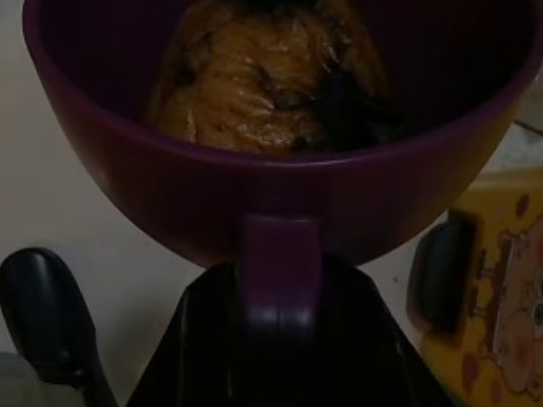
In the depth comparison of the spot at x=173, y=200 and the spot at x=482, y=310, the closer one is the spot at x=173, y=200.
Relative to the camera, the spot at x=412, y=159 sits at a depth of 9.5 cm.
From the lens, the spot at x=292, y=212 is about 10.0 cm away.
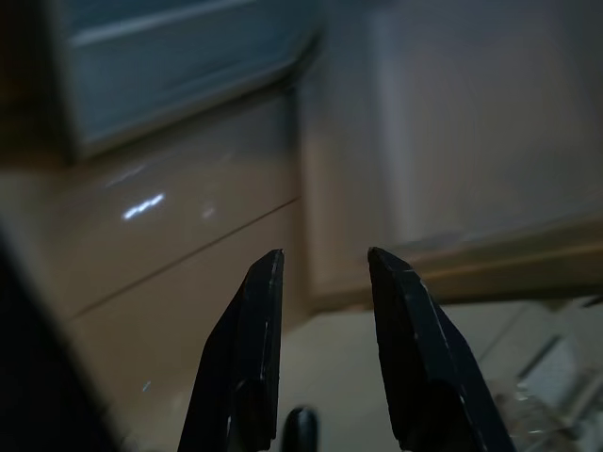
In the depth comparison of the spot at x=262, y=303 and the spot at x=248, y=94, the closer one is the spot at x=262, y=303.
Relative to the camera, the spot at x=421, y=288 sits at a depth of 8.3 cm.
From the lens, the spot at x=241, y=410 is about 6.7 cm away.
